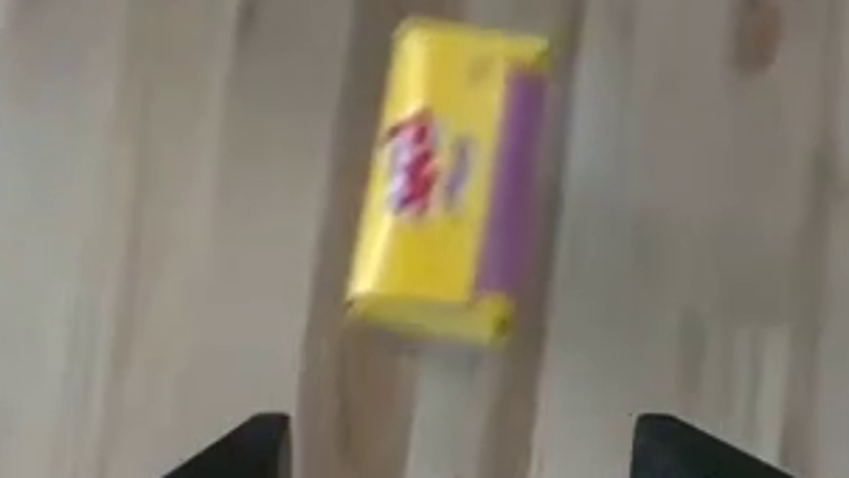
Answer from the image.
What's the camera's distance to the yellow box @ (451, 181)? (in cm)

21.1 cm.

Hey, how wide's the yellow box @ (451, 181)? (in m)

0.036 m.

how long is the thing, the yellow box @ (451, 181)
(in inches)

2.9 in.

